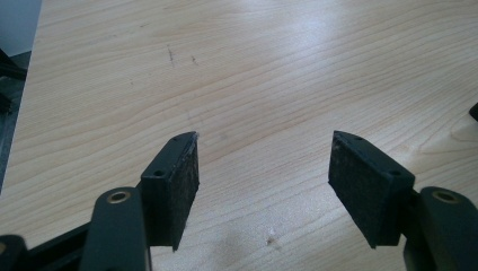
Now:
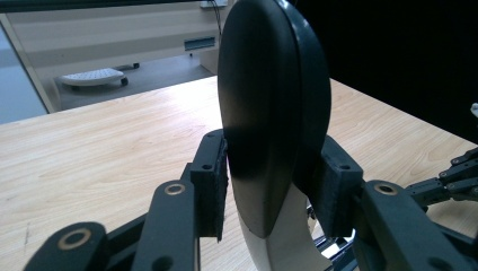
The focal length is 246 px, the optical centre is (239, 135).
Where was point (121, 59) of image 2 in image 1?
out of view
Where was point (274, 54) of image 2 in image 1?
moved
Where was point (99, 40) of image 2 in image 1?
out of view
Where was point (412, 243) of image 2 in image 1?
on the gripper
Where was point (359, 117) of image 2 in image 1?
out of view
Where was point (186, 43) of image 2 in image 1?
out of view
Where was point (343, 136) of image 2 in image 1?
out of view
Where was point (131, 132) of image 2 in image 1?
out of view
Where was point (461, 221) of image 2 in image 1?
out of view
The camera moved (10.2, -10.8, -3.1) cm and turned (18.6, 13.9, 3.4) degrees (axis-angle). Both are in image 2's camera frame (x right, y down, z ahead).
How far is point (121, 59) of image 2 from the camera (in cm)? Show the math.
Match in image 1: out of view, so can't triangulate
Depth by eye ≈ 137.7 cm
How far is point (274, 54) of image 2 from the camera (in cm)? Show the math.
Match in image 1: it moved, so can't triangulate
Depth by eye ≈ 6.8 cm
